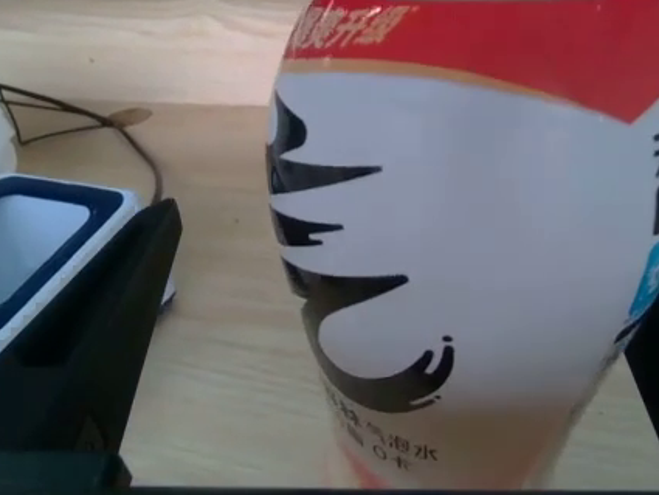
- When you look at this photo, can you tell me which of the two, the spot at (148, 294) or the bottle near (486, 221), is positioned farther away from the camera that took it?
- The spot at (148, 294).
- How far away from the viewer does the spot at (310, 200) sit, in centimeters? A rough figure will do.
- 7 cm.
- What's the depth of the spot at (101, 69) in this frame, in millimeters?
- 566 mm.
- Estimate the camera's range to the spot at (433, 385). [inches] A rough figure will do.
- 3 in.
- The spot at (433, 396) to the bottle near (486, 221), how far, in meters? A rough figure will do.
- 0.03 m.
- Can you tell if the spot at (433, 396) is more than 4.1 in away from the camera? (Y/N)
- N.
